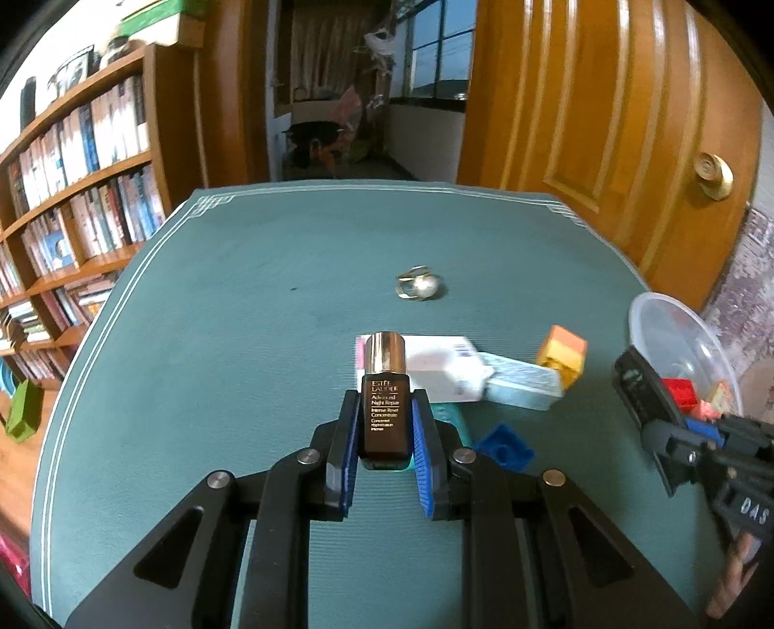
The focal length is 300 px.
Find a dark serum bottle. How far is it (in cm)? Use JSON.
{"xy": [388, 426], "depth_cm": 10.6}
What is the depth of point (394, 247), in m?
0.324
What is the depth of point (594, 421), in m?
0.181
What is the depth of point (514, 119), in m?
0.617
